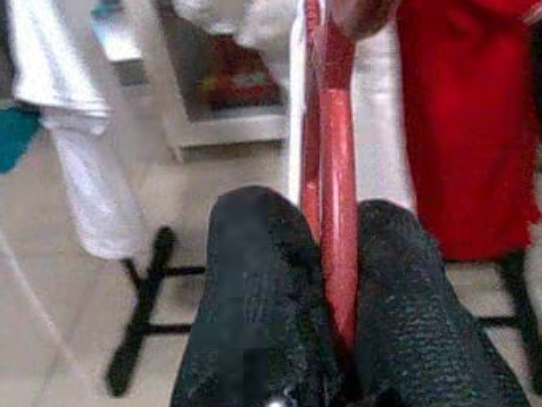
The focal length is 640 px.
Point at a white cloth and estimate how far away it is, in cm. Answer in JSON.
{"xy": [65, 73], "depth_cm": 66.2}
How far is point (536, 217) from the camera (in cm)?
81.8
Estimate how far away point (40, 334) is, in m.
1.120
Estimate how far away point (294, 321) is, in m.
0.062
